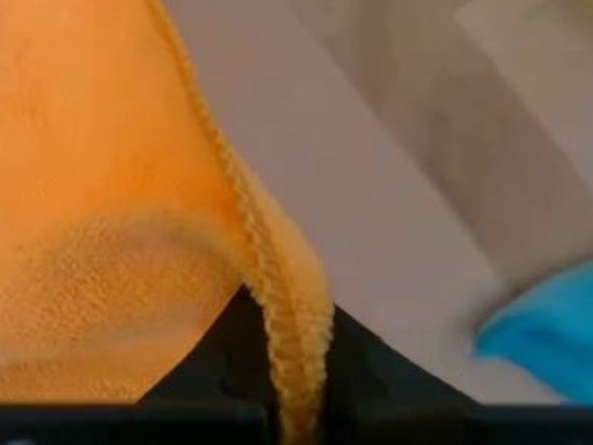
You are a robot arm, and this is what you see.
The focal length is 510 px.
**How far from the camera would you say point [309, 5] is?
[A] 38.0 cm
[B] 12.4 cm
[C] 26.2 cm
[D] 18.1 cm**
D

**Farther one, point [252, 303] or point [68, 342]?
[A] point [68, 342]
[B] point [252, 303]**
A

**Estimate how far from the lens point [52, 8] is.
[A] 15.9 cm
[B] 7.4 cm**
A

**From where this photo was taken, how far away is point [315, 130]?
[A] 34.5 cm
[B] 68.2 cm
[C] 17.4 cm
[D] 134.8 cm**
C

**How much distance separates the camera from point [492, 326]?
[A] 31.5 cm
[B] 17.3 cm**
B

